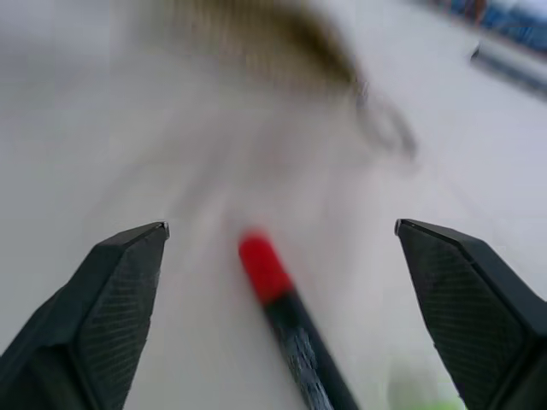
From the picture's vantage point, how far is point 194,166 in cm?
19.2

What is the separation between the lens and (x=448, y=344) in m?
0.076

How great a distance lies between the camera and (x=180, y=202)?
0.580 feet

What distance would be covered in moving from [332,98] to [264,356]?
191 mm

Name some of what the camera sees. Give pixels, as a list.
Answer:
- pouch (257, 34)

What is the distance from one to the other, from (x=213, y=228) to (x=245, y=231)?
0.017m

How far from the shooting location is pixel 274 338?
0.480 feet

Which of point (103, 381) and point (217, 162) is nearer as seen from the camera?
point (103, 381)

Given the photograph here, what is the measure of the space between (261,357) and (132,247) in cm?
8.9

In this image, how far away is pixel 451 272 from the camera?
0.074 meters

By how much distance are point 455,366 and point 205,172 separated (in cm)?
15.1

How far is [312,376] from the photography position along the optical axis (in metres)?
0.137

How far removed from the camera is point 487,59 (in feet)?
1.278

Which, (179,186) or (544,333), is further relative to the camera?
(179,186)

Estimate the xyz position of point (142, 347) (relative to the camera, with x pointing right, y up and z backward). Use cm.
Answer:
(-3.1, -3.5, -8.2)

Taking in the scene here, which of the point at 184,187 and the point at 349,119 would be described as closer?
the point at 184,187

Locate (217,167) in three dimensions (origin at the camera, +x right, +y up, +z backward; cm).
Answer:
(-2.9, 2.2, -19.5)

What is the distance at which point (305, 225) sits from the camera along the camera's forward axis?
7.20 inches
